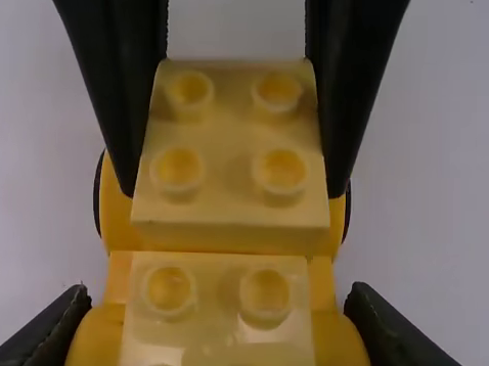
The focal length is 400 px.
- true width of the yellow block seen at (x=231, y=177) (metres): 0.032
